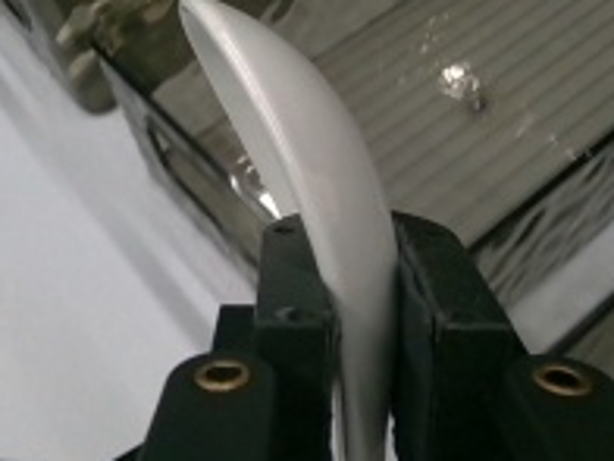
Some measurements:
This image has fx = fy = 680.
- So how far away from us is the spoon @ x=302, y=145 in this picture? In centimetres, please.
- 9.2 cm
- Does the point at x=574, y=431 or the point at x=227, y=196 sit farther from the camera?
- the point at x=227, y=196
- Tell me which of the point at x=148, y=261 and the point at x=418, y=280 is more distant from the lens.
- the point at x=148, y=261
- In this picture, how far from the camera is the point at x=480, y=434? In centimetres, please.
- 7.5 cm
